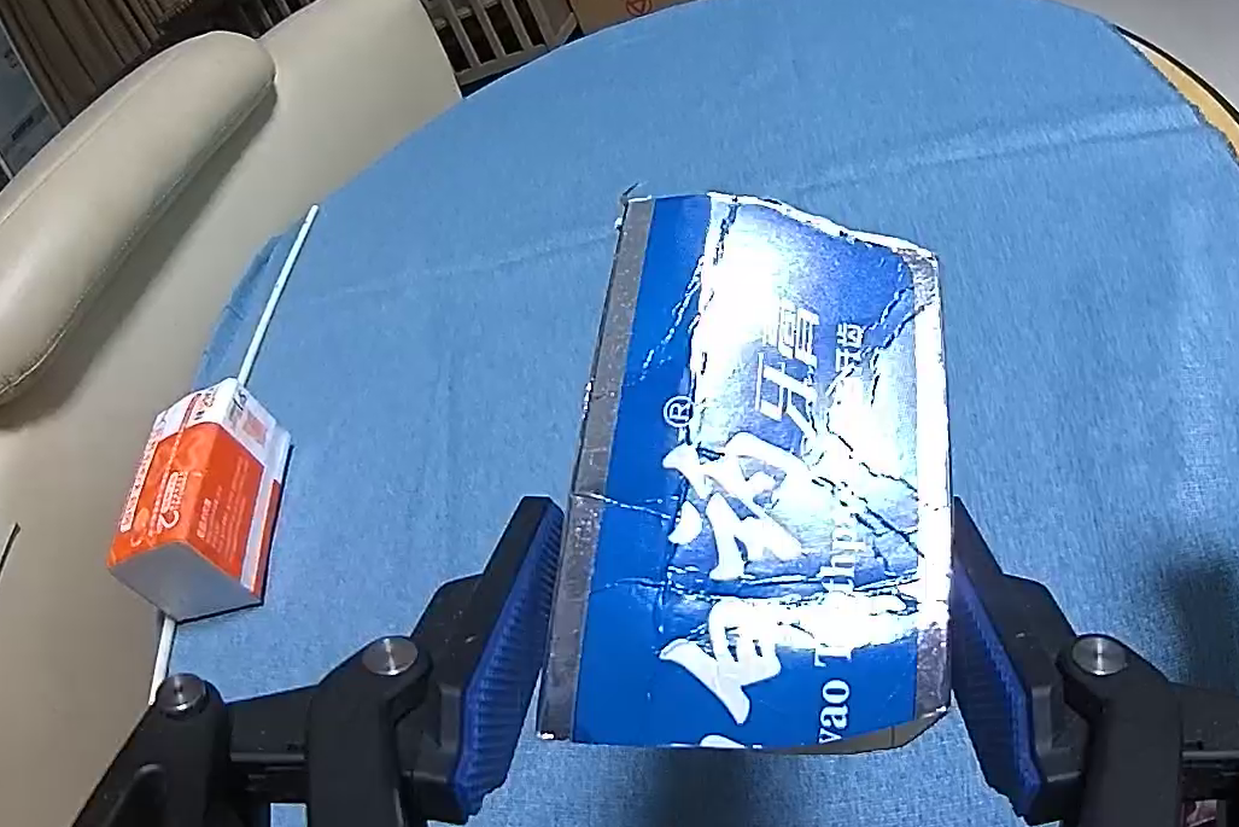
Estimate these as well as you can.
Prompt: Thinking about the orange box located at (203, 520), would the torn blue toothpaste box located at (770, 436) need to go farther away from the camera or closer to the camera to end up in the same spot?
Response: Farther.

Prompt: Horizontal direction for moving the orange box located at (203, 520) to the torn blue toothpaste box located at (770, 436)? (left/right)
Response: Right.

Prompt: Would the torn blue toothpaste box located at (770, 436) be narrow enough for fingers opened to 9.6 cm? Yes or no?
Response: Yes.

